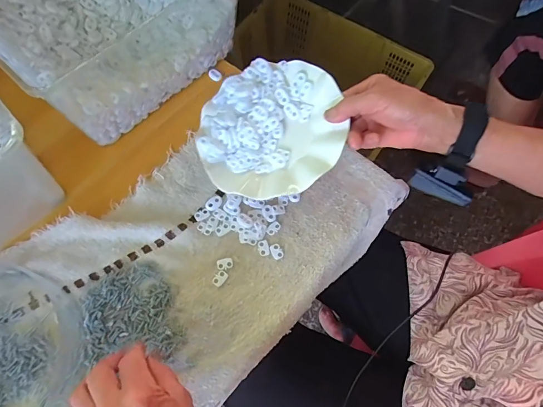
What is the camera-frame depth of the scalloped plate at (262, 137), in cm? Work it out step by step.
Edge pixels: (198, 128), (349, 128)
Real size parallel to the image plane: about 18.4 cm
Size in pixels = 349 - 198 = 151 px
Focal length: about 350 px
Distance from the camera = focal length * real size / size in pixels = 350 * 18.4 / 151 = 42.6 cm
